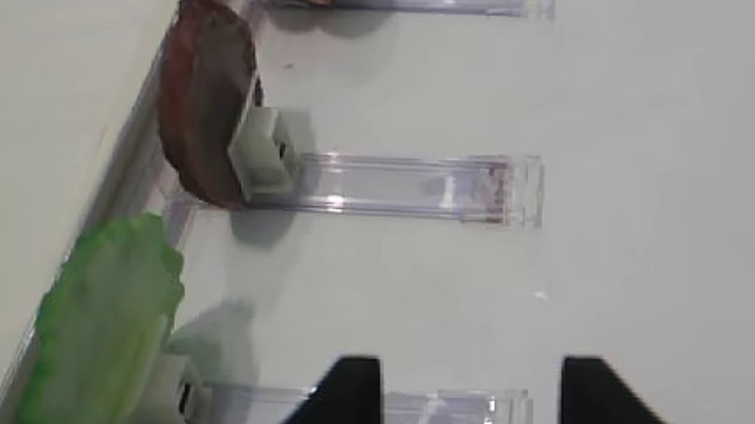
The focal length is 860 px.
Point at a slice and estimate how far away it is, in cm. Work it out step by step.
Position in the image: (210, 51)
Opposite edges: (197, 196), (214, 0)
Apparent span = sqrt((214 - 197)**2 + (196 - 0)**2) = 197 px
Real span ~ 7.4 cm
Distance = focal length * real span / apparent span = 860 * 7.4 / 197 = 32.3 cm
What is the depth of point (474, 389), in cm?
31.6
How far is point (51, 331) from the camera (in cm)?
23.3
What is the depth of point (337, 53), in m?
0.43
